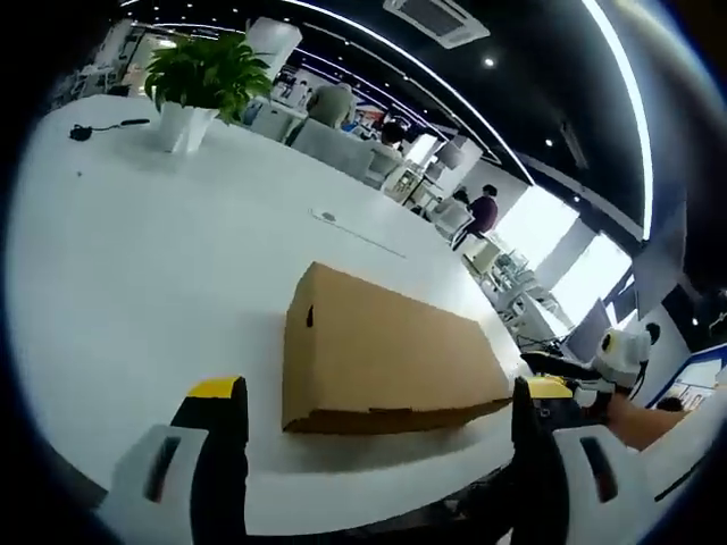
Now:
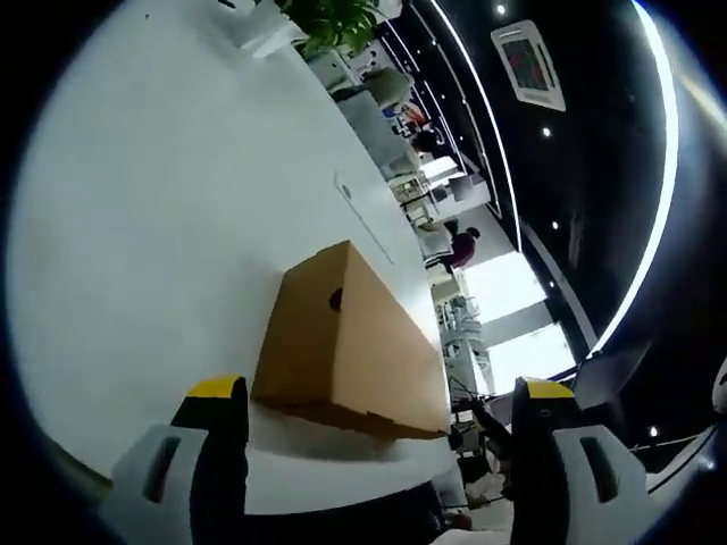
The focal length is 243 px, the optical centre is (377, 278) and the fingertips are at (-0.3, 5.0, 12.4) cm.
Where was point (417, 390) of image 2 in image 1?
[449, 368]
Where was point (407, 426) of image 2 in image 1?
[435, 410]
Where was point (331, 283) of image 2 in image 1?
[307, 304]
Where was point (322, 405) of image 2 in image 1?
[324, 415]
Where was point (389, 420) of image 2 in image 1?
[406, 410]
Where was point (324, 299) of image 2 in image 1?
[304, 320]
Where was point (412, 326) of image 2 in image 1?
[427, 309]
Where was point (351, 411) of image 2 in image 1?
[353, 413]
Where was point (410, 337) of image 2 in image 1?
[426, 321]
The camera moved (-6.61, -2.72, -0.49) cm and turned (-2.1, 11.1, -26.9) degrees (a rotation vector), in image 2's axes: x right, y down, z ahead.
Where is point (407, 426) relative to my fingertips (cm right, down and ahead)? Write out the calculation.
In image 1: (435, 410)
Lens distortion: large, but it has little effect on this depth
Corrected for the turn = (435, 410) rotated by (2.1, -11.1, 26.9) degrees = (326, 400)
Parallax in x = 326 - 407 = -81 px
Pixels from centre = 326 - 377 = -51 px
Depth = (focal length · move right - pixels from centre · move ahead) / parallax = (243 · (-6.61) - (-51) · (-0.49)) / (-81) = (-1606.23 - 24.99) / (-81) = -1631.22 / (-81) = 20.1 cm
Right of the camera ≈ 2.9 cm
Down from the camera ≈ 14.3 cm
From the fingertips = (right, down, depth) - fingertips = (2.9, 14.3, 20.1) - (-0.3, 5.0, 12.4) = (3.2, 9.3, 7.7) cm
Is that point where the fingertips would close? no
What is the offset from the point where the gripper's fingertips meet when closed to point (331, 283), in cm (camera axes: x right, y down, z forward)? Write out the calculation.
In image 1: (307, 304)
Lens distortion: small
Corrected for the turn = (307, 304) rotated by (2.1, -11.1, 26.9) degrees = (252, 248)
Parallax in x = 252 - 331 = -79 px
Pixels from centre = 252 - 377 = -125 px
Depth = (focal length · move right - pixels from centre · move ahead) / parallax = (243 · (-6.61) - (-125) · (-0.49)) / (-79) = (-1606.23 - 61.25) / (-79) = -1667.48 / (-79) = 21.1 cm
Right of the camera = (x - centre x) · depth / focal length = (331 - 377) · 21.1 / 243 = -4.0 cm
Down from the camera = (y - centre y) · depth / focal length = (283 - 278) · 21.1 / 243 = 0.4 cm
From the fingertips = (right, down, depth) - fingertips = (-4.0, 0.4, 21.1) - (-0.3, 5.0, 12.4) = (-3.7, -4.6, 8.7) cm
Is that point where the fingertips would close? no
